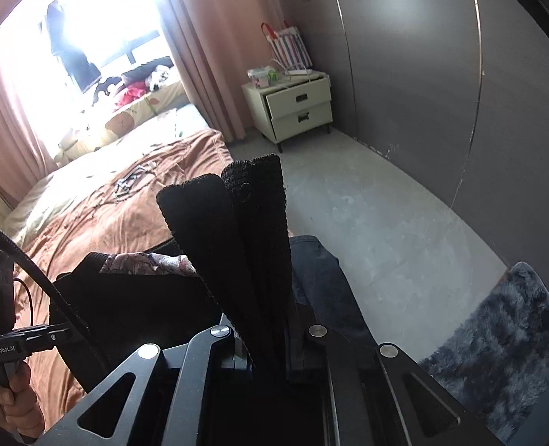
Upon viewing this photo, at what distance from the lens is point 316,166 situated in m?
1.384

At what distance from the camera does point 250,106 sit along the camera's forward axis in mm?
1593

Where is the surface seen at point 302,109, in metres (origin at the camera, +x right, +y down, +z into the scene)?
(0.189, -0.751, 1.465)

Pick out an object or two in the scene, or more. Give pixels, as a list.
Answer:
- dark blue cloth [324,274]

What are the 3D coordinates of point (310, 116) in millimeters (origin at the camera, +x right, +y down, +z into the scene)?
(251, -731, 1528)

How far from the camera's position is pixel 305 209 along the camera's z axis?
1.159 meters

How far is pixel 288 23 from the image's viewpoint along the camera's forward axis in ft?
4.500

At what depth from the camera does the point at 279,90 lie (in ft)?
4.446

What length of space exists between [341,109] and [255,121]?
0.631 metres

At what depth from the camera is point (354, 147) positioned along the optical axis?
145.7cm

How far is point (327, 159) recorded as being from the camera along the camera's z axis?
1.423 m

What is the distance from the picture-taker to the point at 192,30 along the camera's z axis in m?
1.143

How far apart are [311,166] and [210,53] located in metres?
1.047

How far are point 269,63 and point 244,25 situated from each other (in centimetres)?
36.1

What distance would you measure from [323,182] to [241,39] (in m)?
1.188
